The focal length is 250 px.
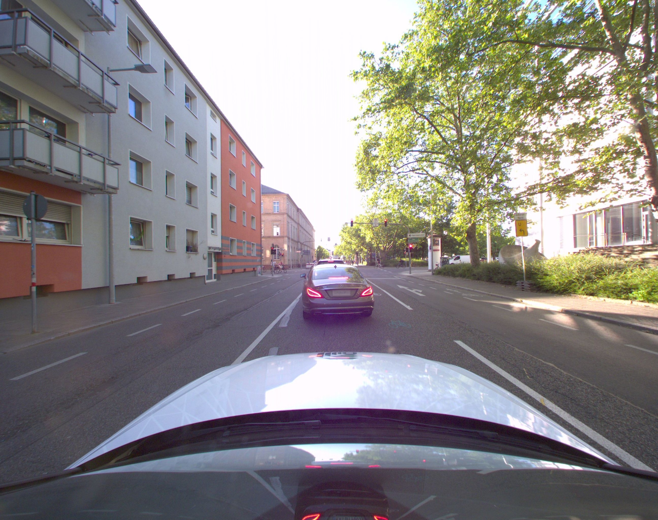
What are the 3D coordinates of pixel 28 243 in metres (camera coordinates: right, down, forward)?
(-8.41, -0.40, 6.79)

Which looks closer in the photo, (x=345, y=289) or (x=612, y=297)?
(x=345, y=289)

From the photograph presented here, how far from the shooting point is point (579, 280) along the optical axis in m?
8.99

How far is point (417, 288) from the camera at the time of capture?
13266 millimetres

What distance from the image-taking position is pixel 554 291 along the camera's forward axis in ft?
32.5

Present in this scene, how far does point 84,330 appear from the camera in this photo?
6.11 m

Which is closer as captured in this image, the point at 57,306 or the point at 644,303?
the point at 644,303

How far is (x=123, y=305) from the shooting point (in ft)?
29.1

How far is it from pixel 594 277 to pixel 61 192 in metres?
18.0

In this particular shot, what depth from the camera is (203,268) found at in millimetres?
15756

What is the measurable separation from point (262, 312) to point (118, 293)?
6701mm

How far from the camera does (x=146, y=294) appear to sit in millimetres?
11232

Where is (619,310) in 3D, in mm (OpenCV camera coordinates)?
(7754, 1387, 6676)

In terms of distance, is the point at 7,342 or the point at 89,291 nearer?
the point at 7,342

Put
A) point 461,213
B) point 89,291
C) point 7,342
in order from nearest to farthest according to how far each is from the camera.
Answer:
point 7,342 → point 89,291 → point 461,213

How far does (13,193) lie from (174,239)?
6454 millimetres

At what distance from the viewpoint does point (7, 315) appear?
21.3 ft

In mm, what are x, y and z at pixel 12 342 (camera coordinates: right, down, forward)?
(-6679, 1714, 5117)

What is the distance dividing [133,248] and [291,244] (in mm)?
34275

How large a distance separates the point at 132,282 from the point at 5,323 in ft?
13.3

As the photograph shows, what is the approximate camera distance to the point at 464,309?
746 cm

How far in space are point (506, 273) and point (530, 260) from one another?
1187 millimetres

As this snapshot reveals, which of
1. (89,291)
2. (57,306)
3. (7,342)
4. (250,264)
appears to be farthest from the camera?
(250,264)
